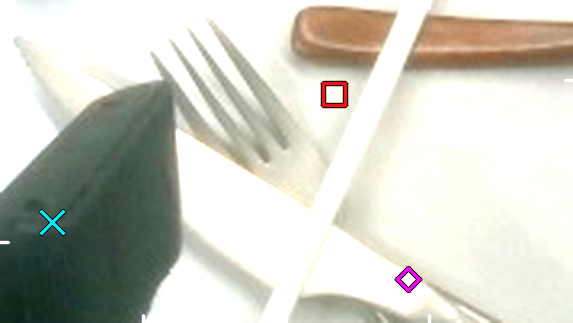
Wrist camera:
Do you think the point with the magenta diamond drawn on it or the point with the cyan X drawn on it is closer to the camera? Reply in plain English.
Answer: Should be the point with the cyan X drawn on it.
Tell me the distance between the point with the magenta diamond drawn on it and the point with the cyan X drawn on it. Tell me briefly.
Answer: About 11.0 cm.
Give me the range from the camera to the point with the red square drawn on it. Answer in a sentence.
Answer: The depth is 18.8 cm.
